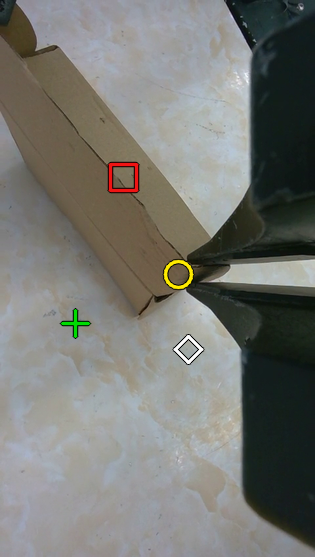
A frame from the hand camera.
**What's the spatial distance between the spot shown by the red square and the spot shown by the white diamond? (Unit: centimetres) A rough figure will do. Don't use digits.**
fifteen centimetres

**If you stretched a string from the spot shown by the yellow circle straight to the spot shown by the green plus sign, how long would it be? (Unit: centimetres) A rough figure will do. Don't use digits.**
fourteen centimetres

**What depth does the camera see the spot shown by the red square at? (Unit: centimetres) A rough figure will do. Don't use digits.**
seventeen centimetres

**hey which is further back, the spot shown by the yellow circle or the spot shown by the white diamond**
the spot shown by the white diamond

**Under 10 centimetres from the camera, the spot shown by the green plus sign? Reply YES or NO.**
NO

